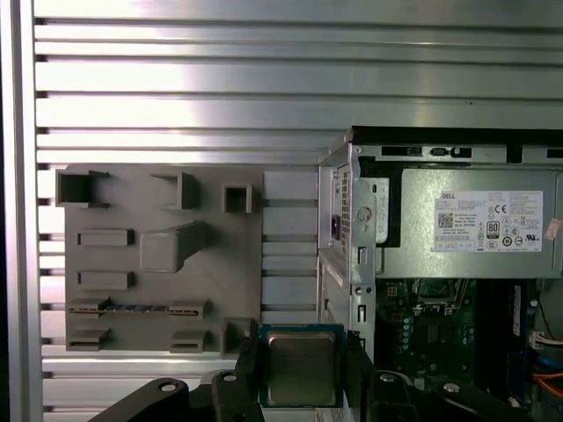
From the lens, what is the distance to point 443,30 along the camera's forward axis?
39.2 centimetres

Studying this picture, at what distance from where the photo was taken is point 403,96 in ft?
1.291

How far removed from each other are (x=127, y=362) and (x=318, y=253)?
9.98 inches

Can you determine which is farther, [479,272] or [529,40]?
[529,40]

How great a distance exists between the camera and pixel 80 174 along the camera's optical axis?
349 mm

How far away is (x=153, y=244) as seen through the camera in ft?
0.812

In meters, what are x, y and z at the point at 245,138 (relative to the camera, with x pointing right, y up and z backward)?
(-0.041, 0.086, -0.391)

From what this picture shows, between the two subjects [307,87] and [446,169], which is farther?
[307,87]

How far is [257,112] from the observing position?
390mm

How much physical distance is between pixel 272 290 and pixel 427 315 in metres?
0.176

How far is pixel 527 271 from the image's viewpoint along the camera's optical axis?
0.796ft

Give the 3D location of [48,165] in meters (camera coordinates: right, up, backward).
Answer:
(-0.264, 0.056, -0.389)

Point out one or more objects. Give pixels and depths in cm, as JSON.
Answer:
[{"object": "cpu", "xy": [302, 368], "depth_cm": 14.7}]

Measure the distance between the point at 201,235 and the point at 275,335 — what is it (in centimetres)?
23.9

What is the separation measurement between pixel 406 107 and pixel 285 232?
7.81 inches

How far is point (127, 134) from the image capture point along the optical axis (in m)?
0.388

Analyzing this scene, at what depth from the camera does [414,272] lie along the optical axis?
0.240 metres
